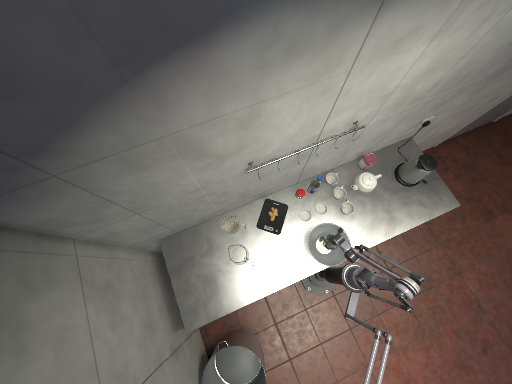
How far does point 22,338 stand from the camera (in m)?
0.66

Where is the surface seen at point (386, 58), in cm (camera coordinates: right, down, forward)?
(41.6, -42.6, 74.3)

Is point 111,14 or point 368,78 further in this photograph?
point 368,78

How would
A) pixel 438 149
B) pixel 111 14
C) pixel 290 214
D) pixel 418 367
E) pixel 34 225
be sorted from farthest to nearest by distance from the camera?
pixel 438 149, pixel 418 367, pixel 290 214, pixel 34 225, pixel 111 14

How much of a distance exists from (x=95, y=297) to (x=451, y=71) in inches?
72.28

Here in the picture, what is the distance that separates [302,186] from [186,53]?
51.69 inches

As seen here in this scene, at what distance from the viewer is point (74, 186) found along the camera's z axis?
0.69 m

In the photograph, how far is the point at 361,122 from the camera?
114.0 centimetres

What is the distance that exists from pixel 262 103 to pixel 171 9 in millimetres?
354

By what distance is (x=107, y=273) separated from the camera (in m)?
1.14

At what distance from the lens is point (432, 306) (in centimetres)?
214.1

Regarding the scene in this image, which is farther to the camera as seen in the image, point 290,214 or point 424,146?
point 424,146

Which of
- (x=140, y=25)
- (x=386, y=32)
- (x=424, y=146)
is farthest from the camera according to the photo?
(x=424, y=146)

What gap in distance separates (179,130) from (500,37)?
4.254 feet

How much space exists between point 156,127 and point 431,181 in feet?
6.09

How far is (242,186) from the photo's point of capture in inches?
50.32

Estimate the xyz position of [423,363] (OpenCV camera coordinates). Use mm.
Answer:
(1442, 1476, 2004)

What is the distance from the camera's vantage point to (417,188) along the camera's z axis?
5.426ft

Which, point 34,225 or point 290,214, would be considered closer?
point 34,225

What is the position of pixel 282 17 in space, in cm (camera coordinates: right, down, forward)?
(5.4, -35.3, 47.1)

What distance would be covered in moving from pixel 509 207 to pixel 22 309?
12.357ft

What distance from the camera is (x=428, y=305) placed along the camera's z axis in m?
2.14

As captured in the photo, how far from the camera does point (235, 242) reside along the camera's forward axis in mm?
1541
